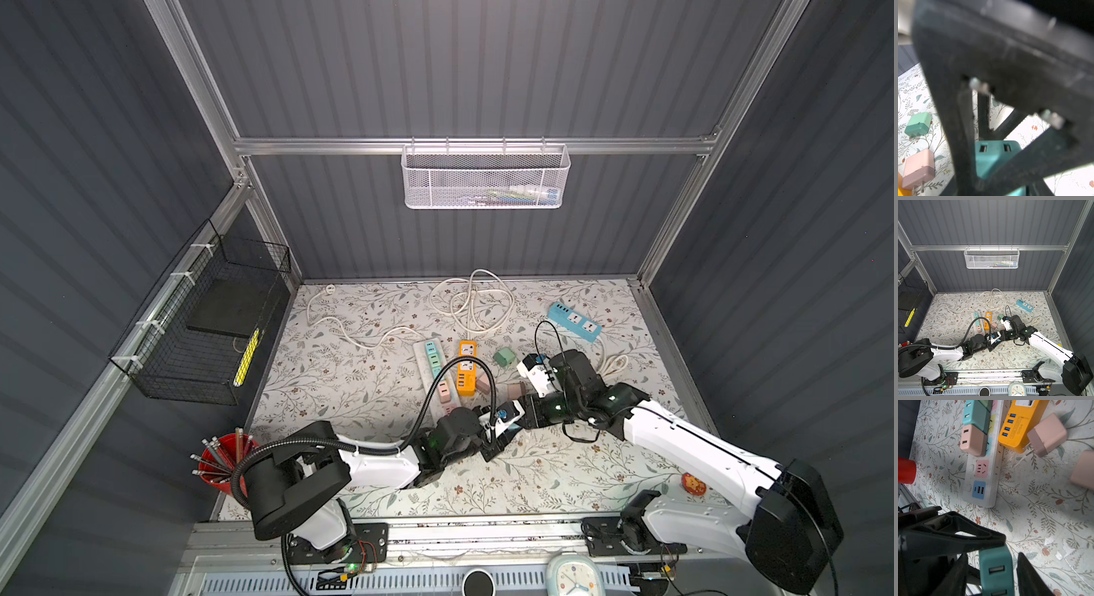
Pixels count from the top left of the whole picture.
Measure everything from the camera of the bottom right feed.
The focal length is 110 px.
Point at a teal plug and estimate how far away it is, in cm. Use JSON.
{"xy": [975, 413], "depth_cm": 19.2}
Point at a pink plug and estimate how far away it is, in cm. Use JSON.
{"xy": [972, 440], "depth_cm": 19.4}
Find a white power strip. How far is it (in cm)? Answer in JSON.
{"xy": [985, 471], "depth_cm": 22.4}
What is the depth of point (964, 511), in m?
0.30
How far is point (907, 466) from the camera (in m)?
0.47
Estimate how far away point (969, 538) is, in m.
0.10
